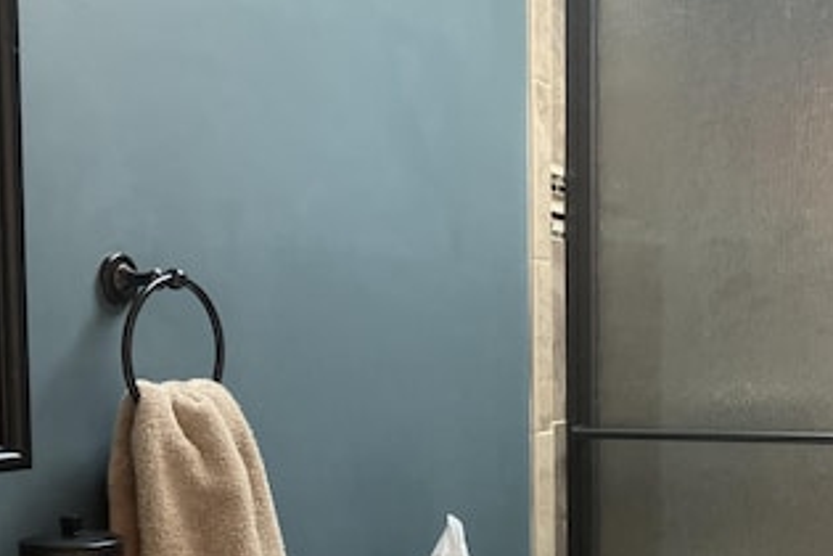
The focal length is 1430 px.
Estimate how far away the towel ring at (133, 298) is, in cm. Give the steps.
Endpoints: (101, 261), (139, 398)
Real size ≈ 15.3 cm
Size in pixels = √((139 - 101)² + (398 - 261)²) = 142 px
Depth = focal length × real size / size in pixels = 1430 × 15.3 / 142 = 154.1 cm
